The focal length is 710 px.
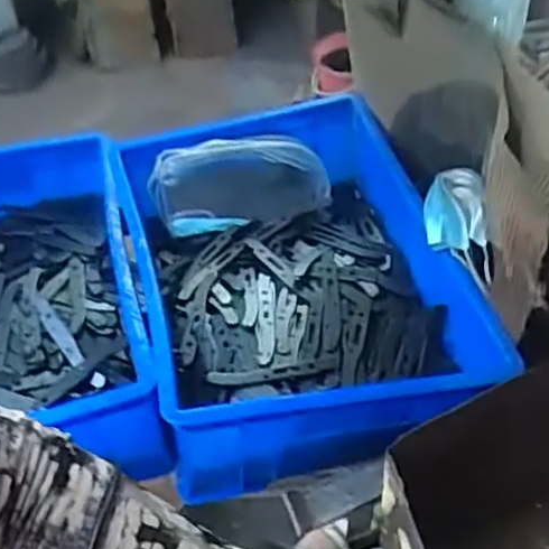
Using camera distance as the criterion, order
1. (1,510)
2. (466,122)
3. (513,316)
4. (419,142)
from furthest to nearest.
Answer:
(419,142) → (466,122) → (513,316) → (1,510)

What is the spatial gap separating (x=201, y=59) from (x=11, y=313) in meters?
1.454

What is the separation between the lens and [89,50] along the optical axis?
84.83 inches

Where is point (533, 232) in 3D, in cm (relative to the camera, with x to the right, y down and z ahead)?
(18.9, -3.1, 51.6)

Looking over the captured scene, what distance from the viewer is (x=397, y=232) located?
765 millimetres

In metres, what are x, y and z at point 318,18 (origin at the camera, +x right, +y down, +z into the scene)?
(0.118, -0.684, 1.902)

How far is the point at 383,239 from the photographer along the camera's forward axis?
2.562ft

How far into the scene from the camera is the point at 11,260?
2.593 feet

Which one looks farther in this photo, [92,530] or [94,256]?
[94,256]

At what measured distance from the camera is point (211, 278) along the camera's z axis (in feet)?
2.519

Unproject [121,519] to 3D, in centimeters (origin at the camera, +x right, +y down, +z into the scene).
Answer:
(-6.8, 10.9, 31.9)

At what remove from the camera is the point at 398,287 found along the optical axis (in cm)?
73.2

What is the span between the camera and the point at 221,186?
0.810m

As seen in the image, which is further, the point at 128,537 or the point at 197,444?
the point at 197,444

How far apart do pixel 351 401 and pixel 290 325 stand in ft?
0.548

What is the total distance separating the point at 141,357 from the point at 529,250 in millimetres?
324

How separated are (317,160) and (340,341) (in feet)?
0.739

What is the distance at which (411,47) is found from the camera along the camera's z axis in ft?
2.331

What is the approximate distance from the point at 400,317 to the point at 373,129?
0.692ft

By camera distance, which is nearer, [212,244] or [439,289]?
[439,289]

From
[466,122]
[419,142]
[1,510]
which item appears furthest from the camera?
[419,142]

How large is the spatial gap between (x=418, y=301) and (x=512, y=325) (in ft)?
0.449

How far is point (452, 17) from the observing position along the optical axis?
64.0cm
